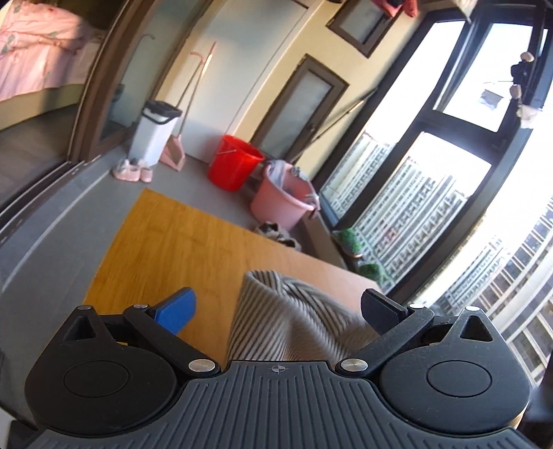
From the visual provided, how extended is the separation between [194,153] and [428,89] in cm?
178.8

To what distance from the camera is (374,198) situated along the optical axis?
1495mm

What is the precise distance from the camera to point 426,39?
4.716ft

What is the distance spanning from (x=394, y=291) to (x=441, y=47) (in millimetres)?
1811

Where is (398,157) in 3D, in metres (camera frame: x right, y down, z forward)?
(0.732, -0.433, 1.388)

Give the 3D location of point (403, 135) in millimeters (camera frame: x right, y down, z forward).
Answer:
(773, -574, 1364)

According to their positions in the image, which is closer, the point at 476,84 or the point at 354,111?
the point at 476,84

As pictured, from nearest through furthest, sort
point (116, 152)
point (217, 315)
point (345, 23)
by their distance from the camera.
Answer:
point (217, 315) → point (116, 152) → point (345, 23)

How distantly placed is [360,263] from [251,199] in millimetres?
947

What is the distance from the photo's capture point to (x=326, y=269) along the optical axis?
497mm

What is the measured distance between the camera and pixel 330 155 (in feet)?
6.81

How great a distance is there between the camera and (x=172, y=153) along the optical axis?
1611 mm

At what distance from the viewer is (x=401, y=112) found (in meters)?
1.55

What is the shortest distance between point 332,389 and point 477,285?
1.08 metres

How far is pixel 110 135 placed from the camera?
1217 mm

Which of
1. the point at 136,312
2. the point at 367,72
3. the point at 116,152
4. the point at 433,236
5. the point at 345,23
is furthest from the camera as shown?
the point at 367,72

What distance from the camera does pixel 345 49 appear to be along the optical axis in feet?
5.26

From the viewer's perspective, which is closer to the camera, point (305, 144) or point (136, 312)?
point (136, 312)

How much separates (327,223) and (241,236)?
137.1 cm

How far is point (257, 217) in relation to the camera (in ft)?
5.57

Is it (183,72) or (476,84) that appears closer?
(476,84)

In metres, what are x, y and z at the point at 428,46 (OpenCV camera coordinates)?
(1.220, -1.478, 1.409)

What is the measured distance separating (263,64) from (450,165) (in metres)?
1.42
